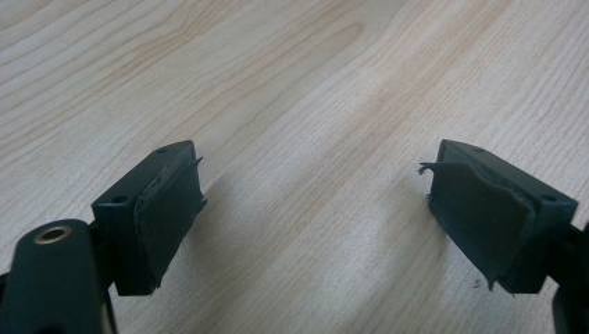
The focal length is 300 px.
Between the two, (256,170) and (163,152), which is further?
(256,170)

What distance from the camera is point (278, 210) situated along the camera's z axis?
0.110 metres

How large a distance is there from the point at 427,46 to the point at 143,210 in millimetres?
140

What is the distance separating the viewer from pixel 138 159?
0.117 m

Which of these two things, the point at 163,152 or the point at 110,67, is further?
the point at 110,67

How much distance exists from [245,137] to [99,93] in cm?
6.8

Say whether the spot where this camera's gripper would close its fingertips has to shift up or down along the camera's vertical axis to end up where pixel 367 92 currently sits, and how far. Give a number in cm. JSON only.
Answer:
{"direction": "up", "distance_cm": 3.4}

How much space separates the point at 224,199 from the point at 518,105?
0.131m

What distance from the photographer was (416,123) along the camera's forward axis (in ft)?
0.411

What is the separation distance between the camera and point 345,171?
0.116 meters

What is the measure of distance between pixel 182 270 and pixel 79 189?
5.2 centimetres

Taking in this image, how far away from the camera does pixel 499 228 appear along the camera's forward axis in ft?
0.223

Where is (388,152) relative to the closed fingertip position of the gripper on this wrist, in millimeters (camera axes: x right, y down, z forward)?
(27, -8, 8)

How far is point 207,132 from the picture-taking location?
122 millimetres

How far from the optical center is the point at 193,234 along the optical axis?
10.6 centimetres

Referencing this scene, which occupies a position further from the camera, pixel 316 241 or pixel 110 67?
pixel 110 67

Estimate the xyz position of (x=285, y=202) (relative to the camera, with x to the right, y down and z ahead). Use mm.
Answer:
(-3, 13, 111)

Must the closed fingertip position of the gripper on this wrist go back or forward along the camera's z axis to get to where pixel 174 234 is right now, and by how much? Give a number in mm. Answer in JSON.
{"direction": "back", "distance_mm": 35}

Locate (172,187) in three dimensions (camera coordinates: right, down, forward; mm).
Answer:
(-31, 5, 76)

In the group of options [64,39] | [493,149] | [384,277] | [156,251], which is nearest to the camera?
[156,251]

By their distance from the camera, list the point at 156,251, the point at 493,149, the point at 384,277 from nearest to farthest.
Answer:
1. the point at 156,251
2. the point at 384,277
3. the point at 493,149

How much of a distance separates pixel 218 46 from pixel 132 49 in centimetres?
4.0

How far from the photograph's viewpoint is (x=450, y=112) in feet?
0.420

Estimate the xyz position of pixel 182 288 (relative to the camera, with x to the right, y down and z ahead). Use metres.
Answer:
(-0.037, 0.040, 0.099)

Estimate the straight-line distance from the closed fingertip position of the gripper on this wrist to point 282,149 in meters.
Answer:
0.019

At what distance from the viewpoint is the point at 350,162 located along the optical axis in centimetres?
11.8

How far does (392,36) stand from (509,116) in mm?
63
